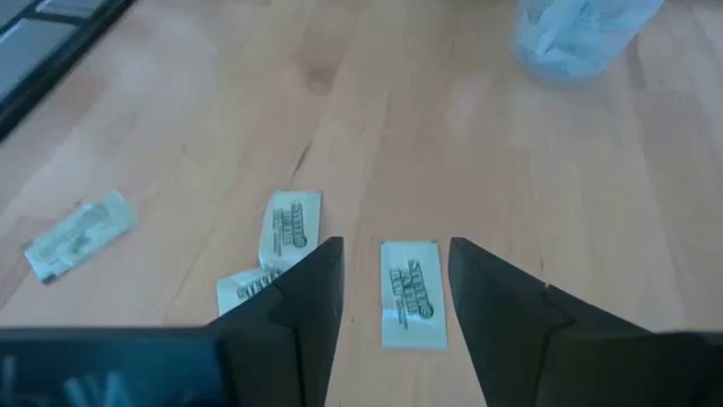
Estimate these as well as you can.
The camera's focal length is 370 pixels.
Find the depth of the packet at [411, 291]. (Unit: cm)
That's 21.0 centimetres.
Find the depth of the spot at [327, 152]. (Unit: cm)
That's 26.5 centimetres.
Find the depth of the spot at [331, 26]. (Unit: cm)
That's 34.5 centimetres.
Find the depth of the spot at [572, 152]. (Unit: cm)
That's 26.1 centimetres.
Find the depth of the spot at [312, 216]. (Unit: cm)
That's 23.3 centimetres.
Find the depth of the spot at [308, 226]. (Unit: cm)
That's 22.8 centimetres.
